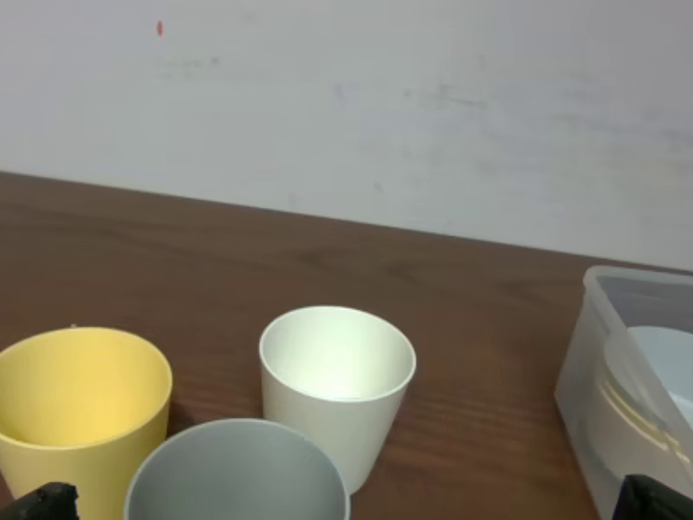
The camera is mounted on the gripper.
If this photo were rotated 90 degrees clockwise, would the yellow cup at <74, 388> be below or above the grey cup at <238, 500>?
Above
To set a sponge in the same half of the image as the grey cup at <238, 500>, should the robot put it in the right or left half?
Left
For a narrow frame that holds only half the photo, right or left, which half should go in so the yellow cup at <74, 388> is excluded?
Right
